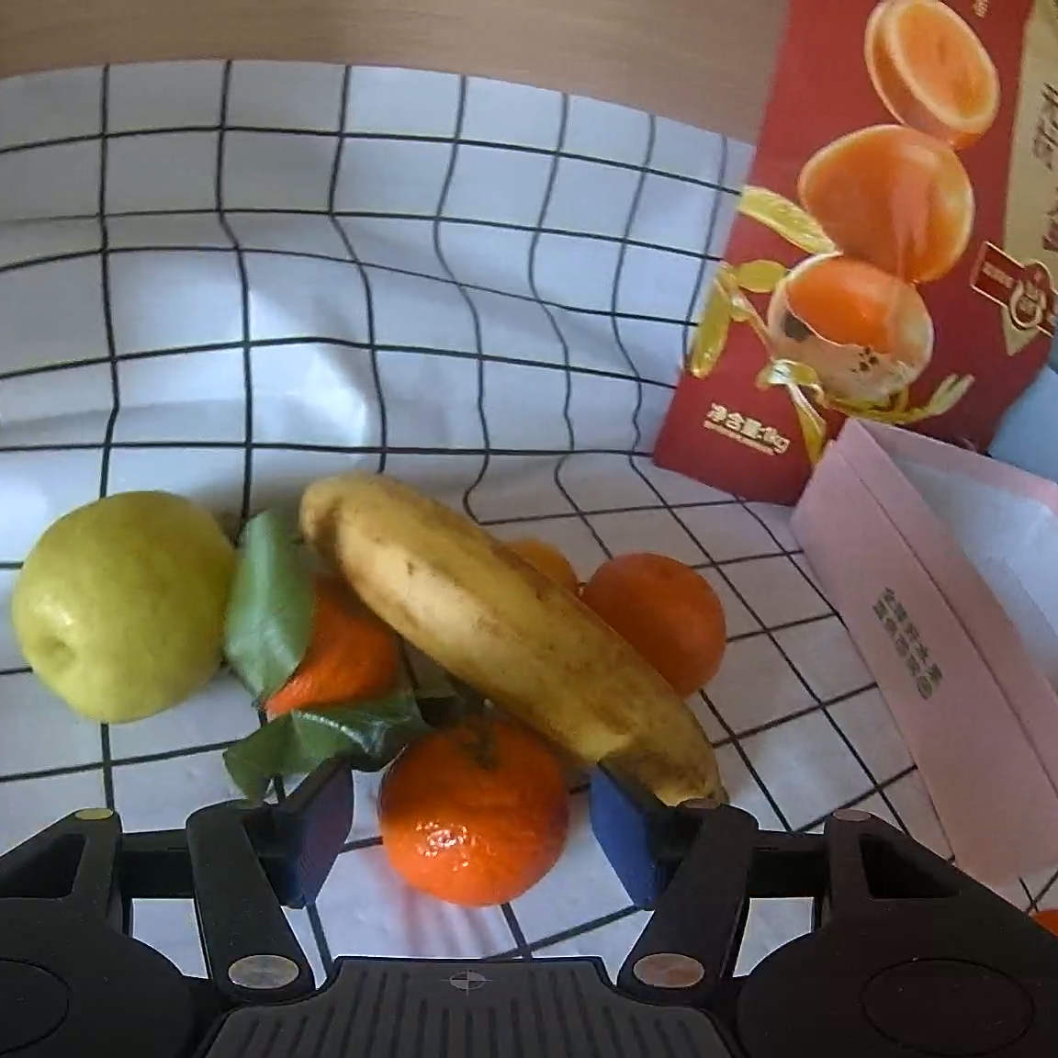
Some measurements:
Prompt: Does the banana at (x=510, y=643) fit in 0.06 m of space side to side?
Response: yes

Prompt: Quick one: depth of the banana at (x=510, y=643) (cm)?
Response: about 15.4 cm

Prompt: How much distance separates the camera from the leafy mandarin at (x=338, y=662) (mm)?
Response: about 166 mm

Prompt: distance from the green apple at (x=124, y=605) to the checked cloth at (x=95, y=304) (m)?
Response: about 0.118 m

